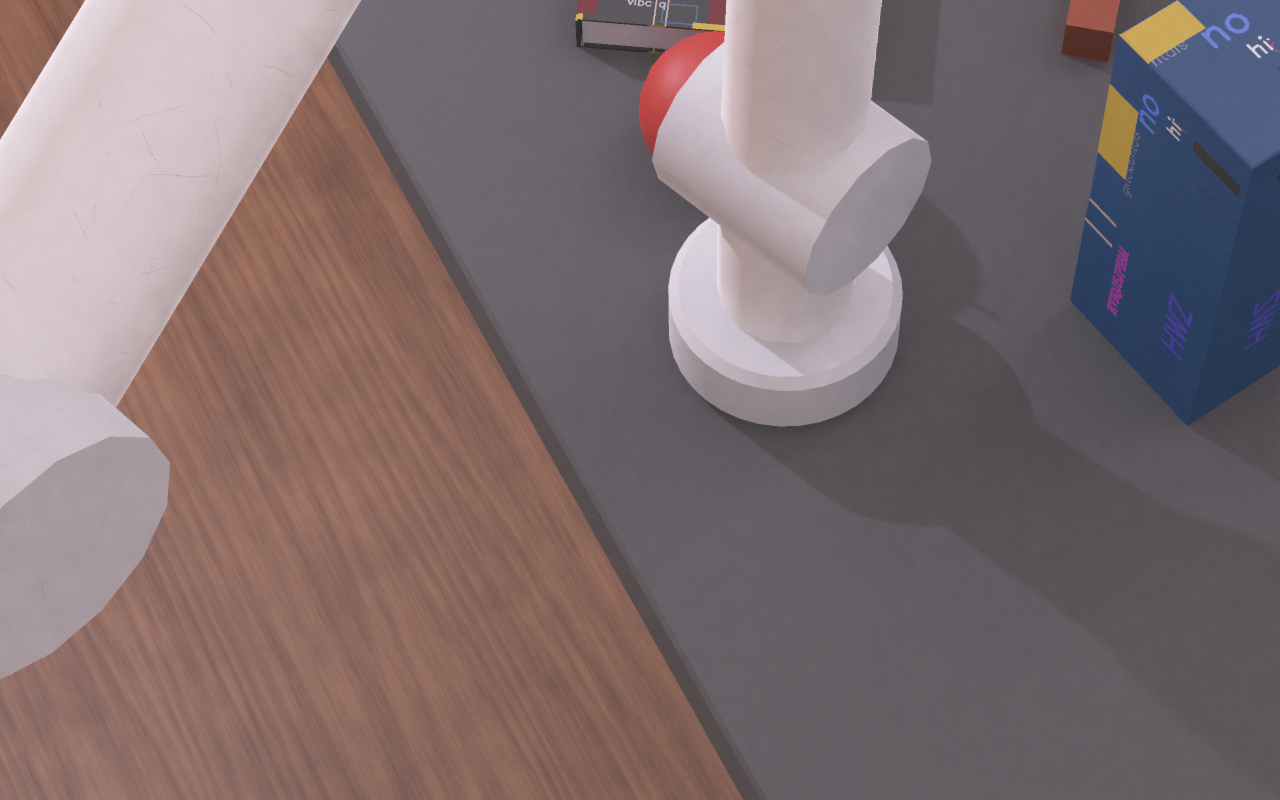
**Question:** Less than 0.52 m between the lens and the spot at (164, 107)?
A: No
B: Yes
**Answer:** A

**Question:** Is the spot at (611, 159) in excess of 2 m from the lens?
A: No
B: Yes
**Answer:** A

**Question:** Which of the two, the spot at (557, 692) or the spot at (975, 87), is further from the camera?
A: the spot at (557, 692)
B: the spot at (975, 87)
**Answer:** A

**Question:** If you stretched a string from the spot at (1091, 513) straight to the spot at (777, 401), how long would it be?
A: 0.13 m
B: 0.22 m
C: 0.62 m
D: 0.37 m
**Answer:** A

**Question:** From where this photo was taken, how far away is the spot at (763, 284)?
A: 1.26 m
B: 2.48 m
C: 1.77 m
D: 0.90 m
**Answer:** A

